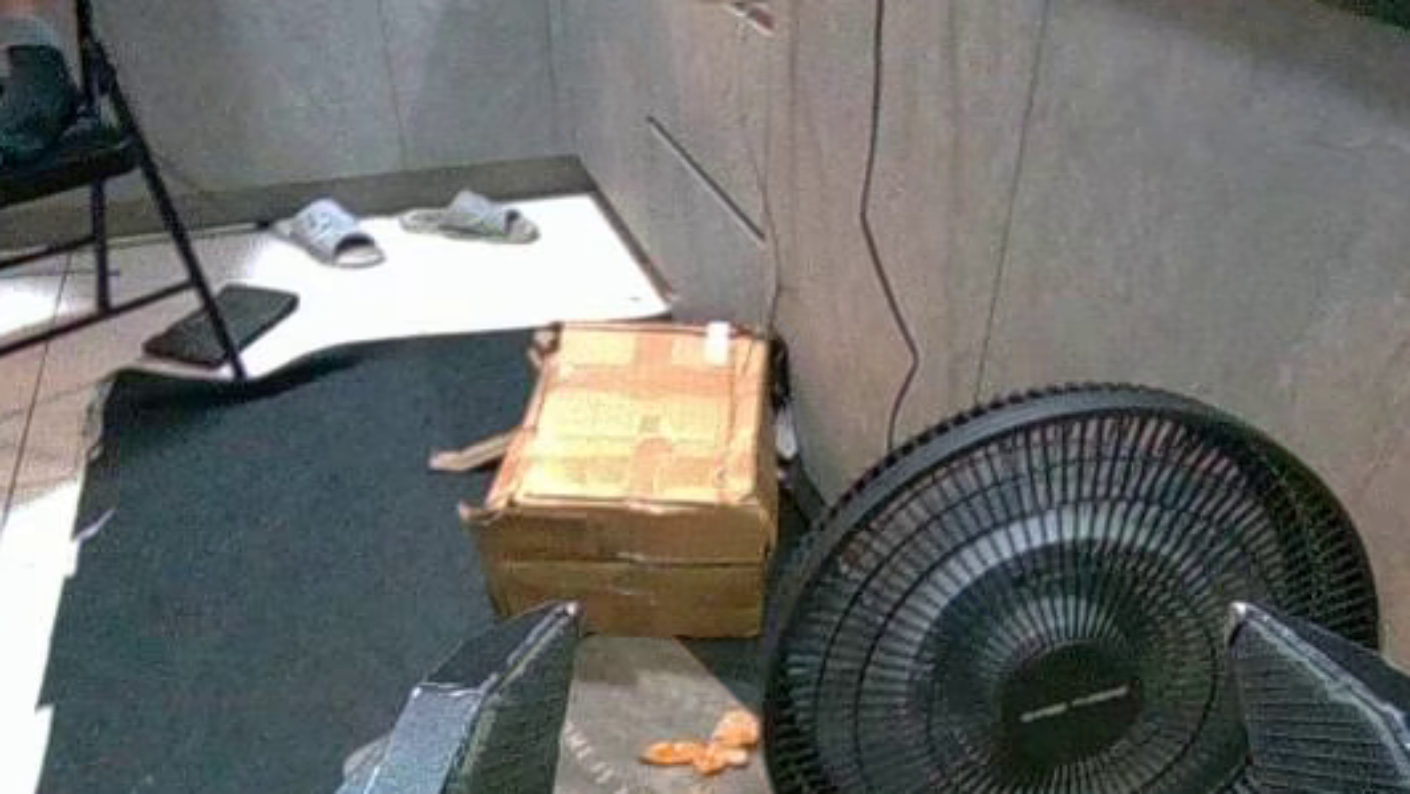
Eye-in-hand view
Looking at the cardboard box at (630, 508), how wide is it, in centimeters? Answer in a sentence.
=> Edge to edge, the cardboard box at (630, 508) spans 28.2 centimeters.
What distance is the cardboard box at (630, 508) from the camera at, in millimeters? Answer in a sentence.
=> The distance between the lens and the cardboard box at (630, 508) is 1079 millimeters.
